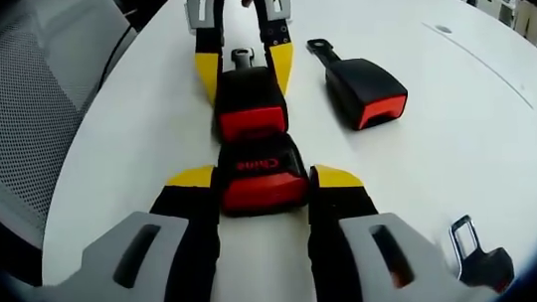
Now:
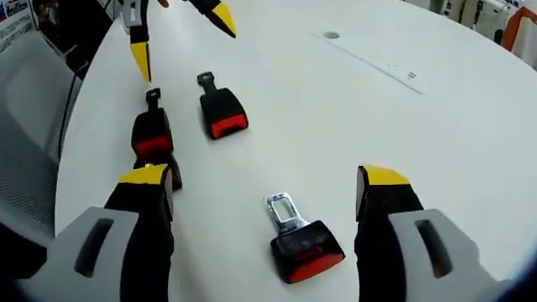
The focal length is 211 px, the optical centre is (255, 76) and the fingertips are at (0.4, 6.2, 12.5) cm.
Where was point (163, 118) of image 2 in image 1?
[271, 82]
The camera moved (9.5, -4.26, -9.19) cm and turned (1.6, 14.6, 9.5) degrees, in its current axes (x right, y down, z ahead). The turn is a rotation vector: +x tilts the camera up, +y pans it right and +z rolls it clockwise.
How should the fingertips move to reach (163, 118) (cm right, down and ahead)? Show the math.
Match in image 1: (271, 82)
Lens distortion: too large to triangulate
Estimated depth ≈ 25.7 cm
Right of the camera ≈ -12.1 cm
Down from the camera ≈ 5.6 cm
From the fingertips = (right, down, depth) − fingertips = (-12.1, 5.6, 25.7) − (0.4, 6.2, 12.5) = (-12.5, -0.6, 13.2) cm
Between the fingers? no
